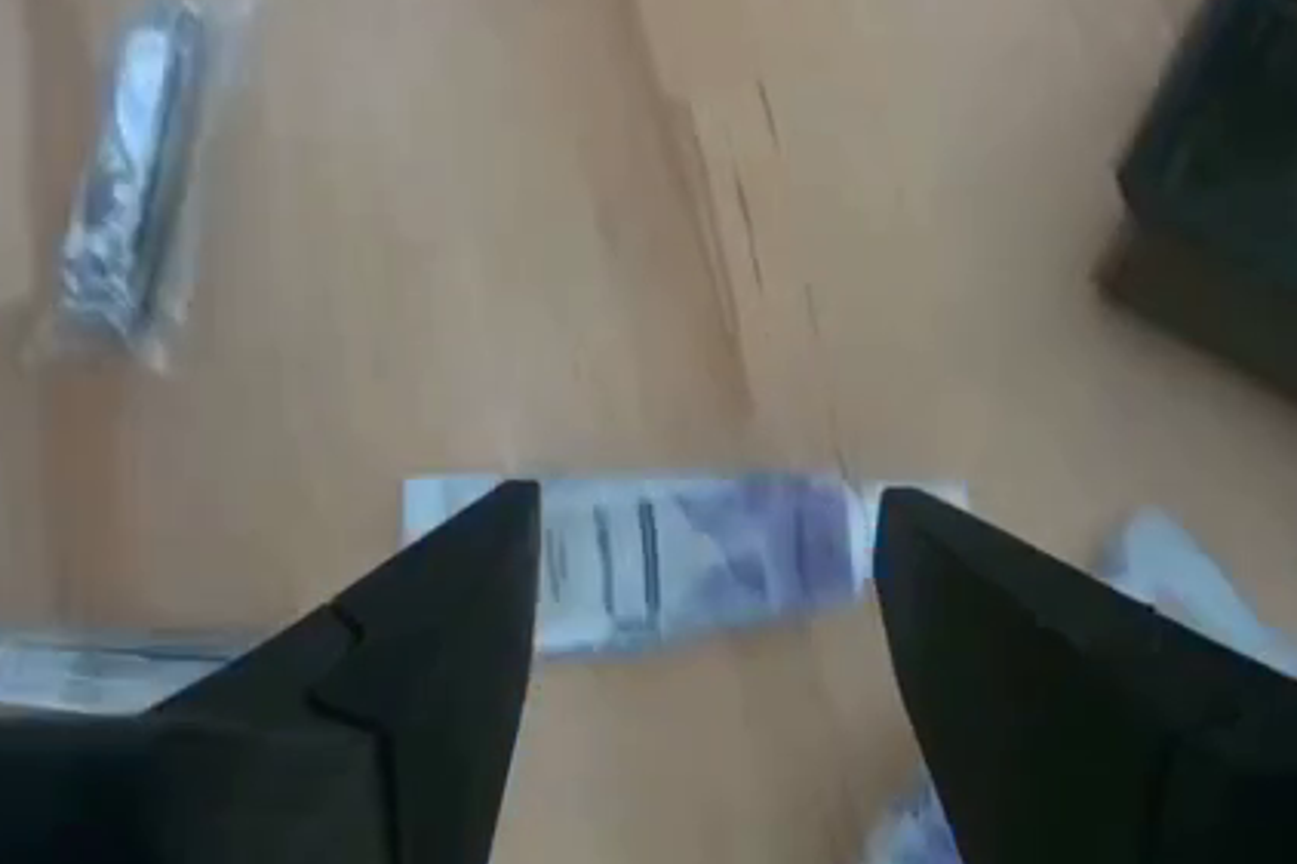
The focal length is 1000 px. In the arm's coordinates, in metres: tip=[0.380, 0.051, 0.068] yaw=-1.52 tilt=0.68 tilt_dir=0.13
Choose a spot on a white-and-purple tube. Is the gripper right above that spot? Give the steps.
White-and-purple tube: at (674, 554)
Going straight down, the gripper lands at: (718, 576)
Gap right in the picture ≈ -0.008 m
Gap up in the picture ≈ 0.003 m
Picture right, in the arm's axes = (cos(yaw), sin(yaw)) = (cos(-1.52), sin(-1.52)) = (0.051, -0.999)
Picture up, in the arm's axes = (-sin(yaw), cos(yaw)) = (0.999, 0.051)
Move = gap right * picture right + gap up * picture up = -0.008 * (0.051, -0.999) + 0.003 * (0.999, 0.051) = (0.003, 0.008) m
New position = tip + move = (0.380, 0.051) + (0.003, 0.008) = (0.383, 0.059) m
Distance to move = sqrt(0.003^2 + 0.008^2) = 0.009 m
Lined up (within 0.02 m)? 0.009 < 0.02, so yes
